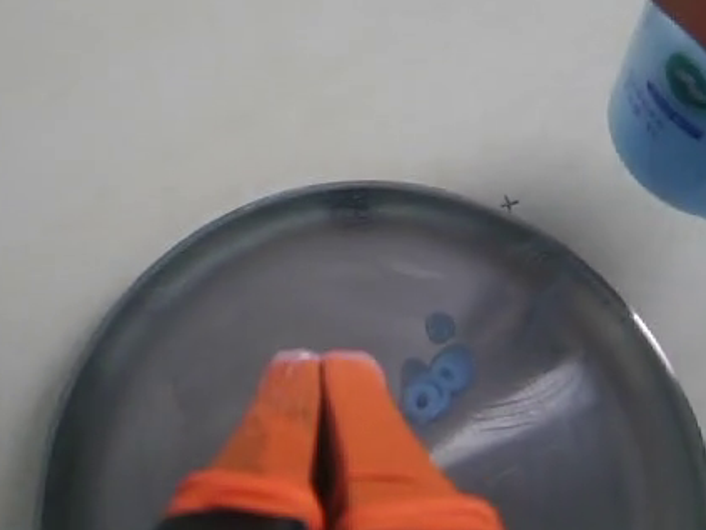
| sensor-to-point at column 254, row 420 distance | 96 mm |
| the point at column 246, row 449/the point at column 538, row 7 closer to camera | the point at column 246, row 449 |
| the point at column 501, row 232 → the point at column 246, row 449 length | 286 mm |
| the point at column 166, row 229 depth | 377 mm |
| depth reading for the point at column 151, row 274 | 356 mm |
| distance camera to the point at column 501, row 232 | 363 mm |
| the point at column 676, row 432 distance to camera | 340 mm |
